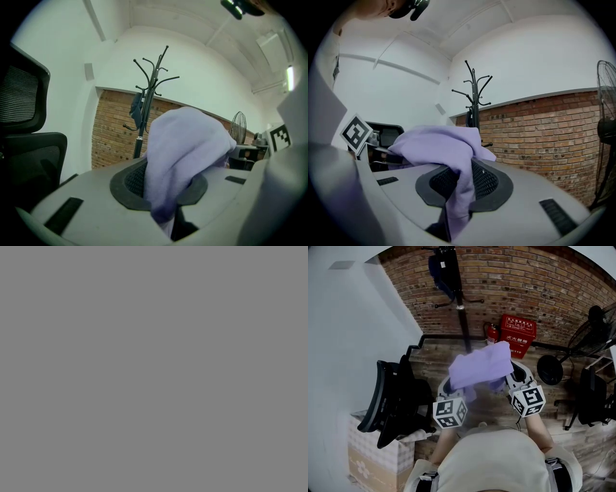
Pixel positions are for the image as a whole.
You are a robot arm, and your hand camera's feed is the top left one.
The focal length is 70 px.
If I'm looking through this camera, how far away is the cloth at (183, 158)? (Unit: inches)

3.2 in.

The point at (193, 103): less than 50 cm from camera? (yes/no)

No.

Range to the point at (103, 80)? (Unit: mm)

743 mm.

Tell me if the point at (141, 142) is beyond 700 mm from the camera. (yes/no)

No.

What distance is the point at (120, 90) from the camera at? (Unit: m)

0.837 m.

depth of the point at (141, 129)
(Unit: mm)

511 mm.

